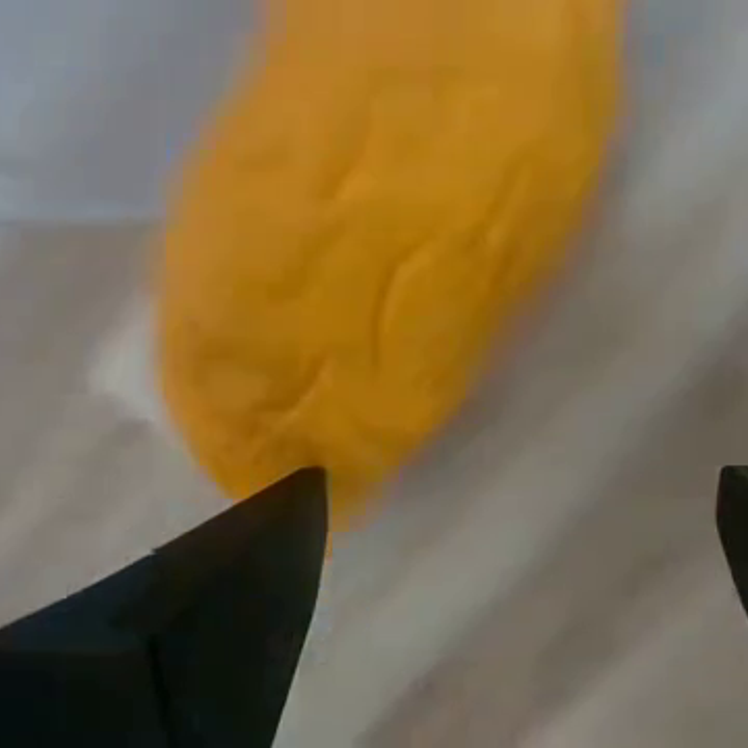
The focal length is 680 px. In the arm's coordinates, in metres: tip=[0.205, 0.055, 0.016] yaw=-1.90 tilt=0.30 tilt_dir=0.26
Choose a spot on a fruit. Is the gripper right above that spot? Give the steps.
Fruit: at (385, 231)
Going straight down, the gripper lands at: (544, 456)
Offset right in the image: about -0.025 m
Offset up in the image: about 0.043 m
Image right, in the arm's axes = (cos(yaw), sin(yaw)) = (cos(-1.90), sin(-1.90)) = (-0.323, -0.946)
Image up, in the arm's axes = (-sin(yaw), cos(yaw)) = (0.946, -0.323)
Move = offset right * image right + offset up * image up = -0.025 * (-0.323, -0.946) + 0.043 * (0.946, -0.323) = (0.049, 0.010) m
Goal = tip + move = (0.205, 0.055) + (0.049, 0.010) = (0.254, 0.065) m
Distance to move = sqrt(0.049^2 + 0.010^2) = 0.050 m
Lined up (within 0.02 m)? 0.050 >= 0.02, so no
